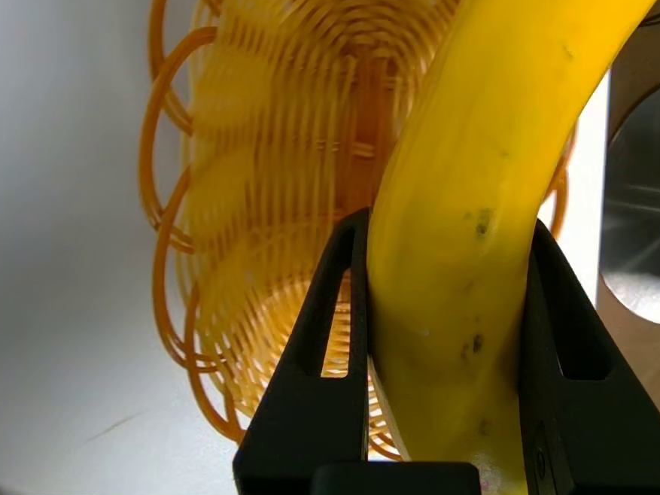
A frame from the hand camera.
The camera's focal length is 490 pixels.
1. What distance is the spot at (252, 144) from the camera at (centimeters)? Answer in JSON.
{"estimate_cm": 16.7}
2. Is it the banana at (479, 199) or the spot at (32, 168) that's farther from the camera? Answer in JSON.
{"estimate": "spot at (32, 168)"}
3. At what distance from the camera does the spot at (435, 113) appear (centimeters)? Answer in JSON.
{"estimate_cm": 8.0}
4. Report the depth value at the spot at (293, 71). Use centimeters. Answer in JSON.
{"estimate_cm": 16.6}
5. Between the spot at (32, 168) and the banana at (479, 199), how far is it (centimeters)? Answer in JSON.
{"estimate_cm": 15.7}
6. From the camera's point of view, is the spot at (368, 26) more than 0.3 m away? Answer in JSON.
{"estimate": false}
